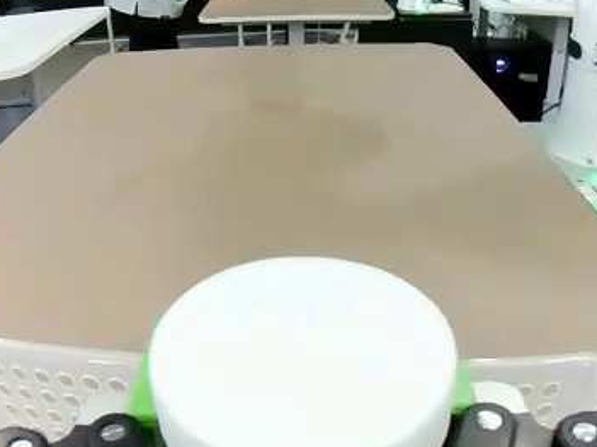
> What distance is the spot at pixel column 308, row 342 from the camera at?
9.6cm
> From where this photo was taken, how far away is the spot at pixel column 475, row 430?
9.7cm
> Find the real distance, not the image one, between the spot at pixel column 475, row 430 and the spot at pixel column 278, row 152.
51.8cm
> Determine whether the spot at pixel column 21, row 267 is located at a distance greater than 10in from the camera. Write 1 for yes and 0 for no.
1
